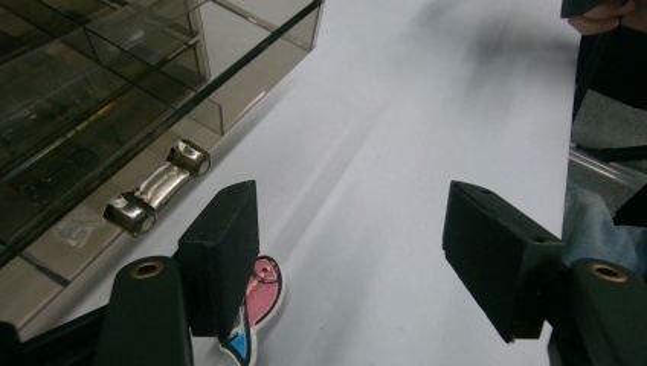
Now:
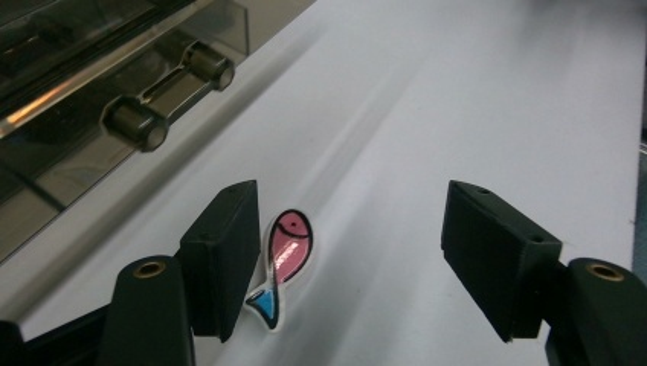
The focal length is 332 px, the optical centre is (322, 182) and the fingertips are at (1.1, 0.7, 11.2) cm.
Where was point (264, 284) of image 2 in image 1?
[238, 327]
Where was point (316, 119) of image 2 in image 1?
[285, 170]
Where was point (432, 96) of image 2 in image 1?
[390, 144]
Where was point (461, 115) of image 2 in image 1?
[415, 159]
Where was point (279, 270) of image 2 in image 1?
[251, 314]
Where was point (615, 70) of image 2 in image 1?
[549, 109]
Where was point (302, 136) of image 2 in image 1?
[273, 186]
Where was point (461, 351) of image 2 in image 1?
out of view
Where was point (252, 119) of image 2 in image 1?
[227, 171]
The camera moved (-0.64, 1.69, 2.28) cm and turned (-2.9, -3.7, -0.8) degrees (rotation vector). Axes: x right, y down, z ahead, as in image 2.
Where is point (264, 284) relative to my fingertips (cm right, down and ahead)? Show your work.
In image 1: (238, 327)
Lens distortion: small
Corrected for the turn = (238, 327) rotated by (2.9, 3.7, 0.8) degrees = (260, 305)
Parallax in y = 305 - 284 = 21 px
Pixels from centre = 305 - 182 = 123 px
Depth = (focal length × move down - pixels from centre × move ahead) / parallax = (332 × 1.69 - 123 × 2.28) / 21 = (561.08 - 280.44) / 21 = 280.64 / 21 = 13.4 cm
Right of the camera = (x - centre x) × depth / focal length = (264 - 322) × 13.4 / 332 = -2.3 cm
Down from the camera = (y - centre y) × depth / focal length = (284 - 182) × 13.4 / 332 = 4.1 cm
Offset = (right, down, depth) - fingertips = (-2.3, 4.1, 13.4) - (1.1, 0.7, 11.2) = (-3.4, 3.4, 2.2) cm
Between the fingers? no
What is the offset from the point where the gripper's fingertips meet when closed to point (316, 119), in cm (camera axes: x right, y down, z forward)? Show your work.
In image 1: (285, 170)
Lens distortion: small
Corrected for the turn = (285, 170) rotated by (2.9, 3.7, 0.8) degrees = (307, 153)
Parallax in y = 153 - 119 = 34 px
Pixels from centre = 153 - 182 = -29 px
Depth = (focal length × move down - pixels from centre × move ahead) / parallax = (332 × 1.69 - (-29) × 2.28) / 34 = (561.08 - (-66.12)) / 34 = 627.2 / 34 = 18.4 cm
Right of the camera = (x - centre x) × depth / focal length = (316 - 322) × 18.4 / 332 = -0.3 cm
Down from the camera = (y - centre y) × depth / focal length = (119 - 182) × 18.4 / 332 = -3.5 cm
Offset = (right, down, depth) - fingertips = (-0.3, -3.5, 18.4) - (1.1, 0.7, 11.2) = (-1.4, -4.2, 7.2) cm
Between the fingers? no
